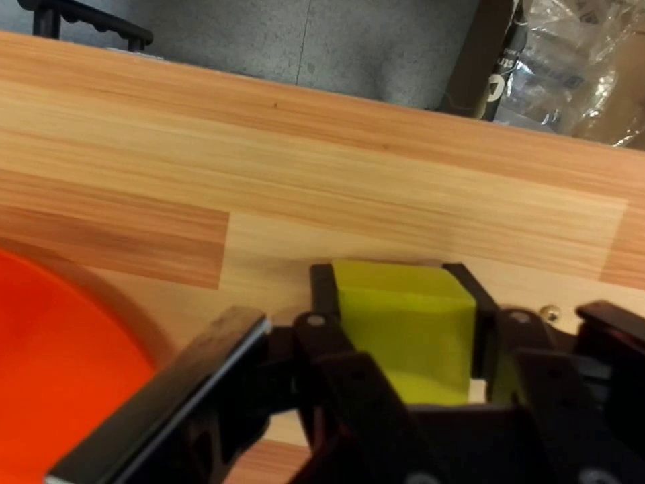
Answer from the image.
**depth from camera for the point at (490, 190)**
17.9 cm.

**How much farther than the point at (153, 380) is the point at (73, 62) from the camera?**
6.8 cm.

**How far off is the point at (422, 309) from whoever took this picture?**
14.4 cm.

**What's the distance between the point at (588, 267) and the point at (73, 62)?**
19.9 cm.

